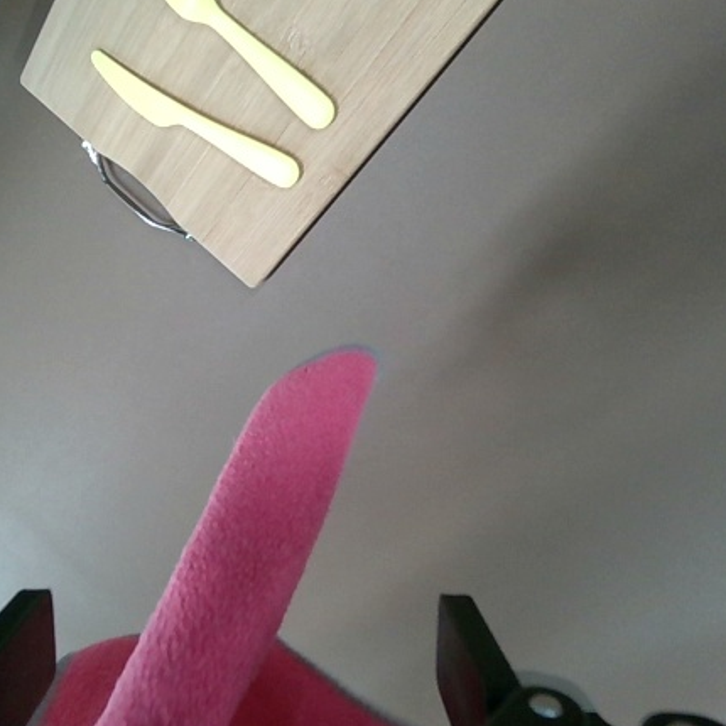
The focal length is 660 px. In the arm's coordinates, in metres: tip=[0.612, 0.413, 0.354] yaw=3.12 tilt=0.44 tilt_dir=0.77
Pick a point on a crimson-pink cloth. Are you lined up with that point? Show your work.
Crimson-pink cloth: at (213, 696)
Where the gripper would land: (270, 569)
Offset right in the picture ≈ -0.002 m
Offset up in the picture ≈ -0.010 m
Picture right, in the arm's axes = (cos(yaw), sin(yaw)) = (cos(3.12), sin(3.12)) = (-1.000, 0.022)
Picture up, in the arm's axes = (-sin(yaw), cos(yaw)) = (-0.022, -1.000)
Move = offset right · picture right + offset up · picture up = -0.002 · (-1.000, 0.022) + (-0.010) · (-0.022, -1.000) = (0.002, 0.010) m
Goal = tip + move = (0.612, 0.413) + (0.002, 0.010) = (0.614, 0.423) m
Length of the move = √(0.002² + 0.010²) = 0.010 m
Lined up (within 0.02 m)? 0.010 < 0.02, so yes
